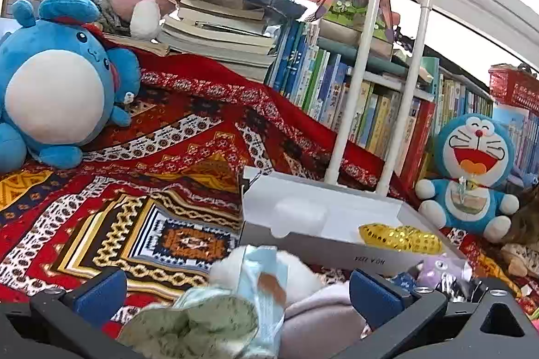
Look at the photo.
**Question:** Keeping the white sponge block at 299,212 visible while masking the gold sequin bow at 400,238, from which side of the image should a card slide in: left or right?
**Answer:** Right

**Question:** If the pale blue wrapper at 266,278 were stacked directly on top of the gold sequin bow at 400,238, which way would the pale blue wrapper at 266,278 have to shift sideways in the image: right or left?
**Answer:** Right

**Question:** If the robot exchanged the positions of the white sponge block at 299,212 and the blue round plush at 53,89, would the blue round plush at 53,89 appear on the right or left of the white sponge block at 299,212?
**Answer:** Right

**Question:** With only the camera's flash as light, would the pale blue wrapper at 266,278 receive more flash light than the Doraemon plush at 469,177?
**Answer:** Yes

